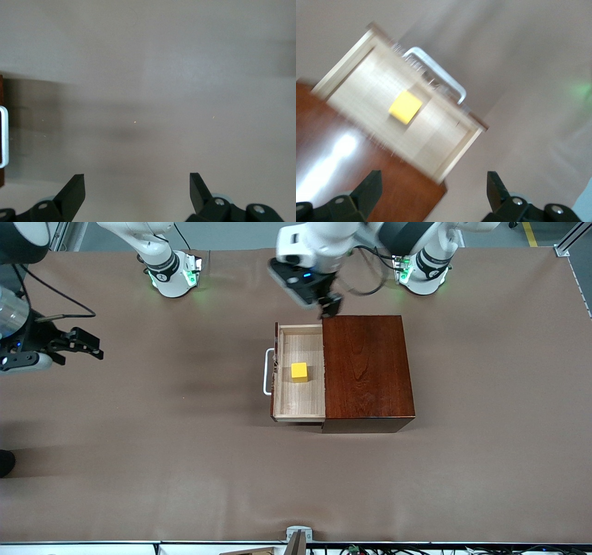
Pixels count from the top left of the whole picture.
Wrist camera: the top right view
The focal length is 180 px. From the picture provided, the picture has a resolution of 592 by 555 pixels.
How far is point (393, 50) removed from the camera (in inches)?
14.52

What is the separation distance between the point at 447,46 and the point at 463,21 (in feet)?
0.300

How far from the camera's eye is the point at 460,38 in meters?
0.553

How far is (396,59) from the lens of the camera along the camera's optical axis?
15.63 inches

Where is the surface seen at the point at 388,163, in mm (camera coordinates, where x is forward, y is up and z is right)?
(335, -95, -107)

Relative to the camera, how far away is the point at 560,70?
1.992ft

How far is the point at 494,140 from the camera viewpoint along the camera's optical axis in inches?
23.21

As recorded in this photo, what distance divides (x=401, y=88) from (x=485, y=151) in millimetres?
336

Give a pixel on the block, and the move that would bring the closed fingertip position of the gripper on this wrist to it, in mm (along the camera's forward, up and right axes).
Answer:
[405, 106], offset (252, 77, -82)

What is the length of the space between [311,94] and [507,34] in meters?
0.554

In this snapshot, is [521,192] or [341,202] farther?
[521,192]

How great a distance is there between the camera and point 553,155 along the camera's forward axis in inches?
24.56

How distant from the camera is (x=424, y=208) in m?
0.350

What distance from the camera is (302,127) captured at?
30.9cm

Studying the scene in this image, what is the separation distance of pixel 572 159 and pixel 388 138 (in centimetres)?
63.2

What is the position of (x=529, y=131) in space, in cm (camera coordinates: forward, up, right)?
(60.5, -6.3, 28.6)

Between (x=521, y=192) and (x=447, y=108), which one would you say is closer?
(x=447, y=108)

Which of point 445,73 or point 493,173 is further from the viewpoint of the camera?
point 445,73
